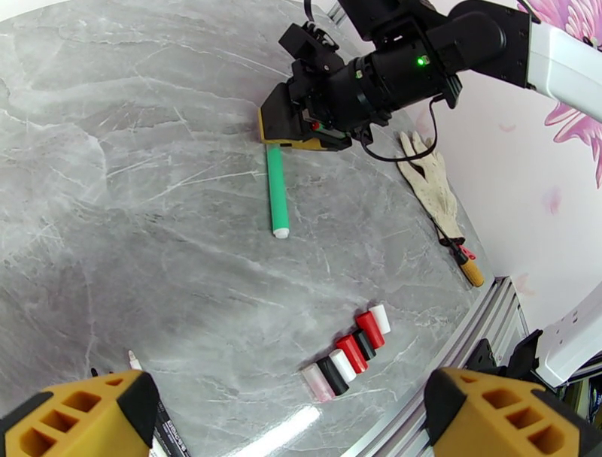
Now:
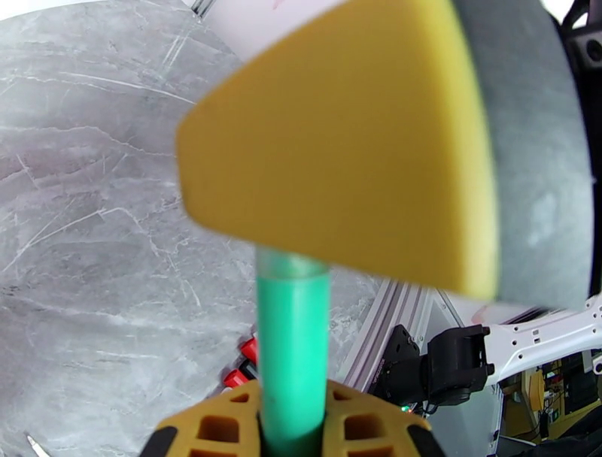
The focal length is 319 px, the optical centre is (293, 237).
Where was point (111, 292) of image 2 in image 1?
[254, 242]
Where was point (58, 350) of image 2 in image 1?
[190, 280]
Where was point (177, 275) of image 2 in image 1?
[314, 241]
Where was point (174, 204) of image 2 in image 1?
[319, 182]
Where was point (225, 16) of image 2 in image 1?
hidden
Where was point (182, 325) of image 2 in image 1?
[311, 284]
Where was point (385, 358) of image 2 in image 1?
[468, 364]
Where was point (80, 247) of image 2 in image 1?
[232, 197]
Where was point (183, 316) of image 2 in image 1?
[314, 277]
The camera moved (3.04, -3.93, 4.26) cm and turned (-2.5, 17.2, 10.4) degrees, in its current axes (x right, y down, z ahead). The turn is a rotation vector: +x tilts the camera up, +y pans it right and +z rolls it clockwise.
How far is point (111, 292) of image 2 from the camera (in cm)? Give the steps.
In image 1: (254, 242)
Lens distortion: too large to triangulate
Depth ~ 22.5 cm
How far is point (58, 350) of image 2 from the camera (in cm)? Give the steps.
In image 1: (190, 280)
Lens distortion: too large to triangulate
Depth ~ 17.3 cm
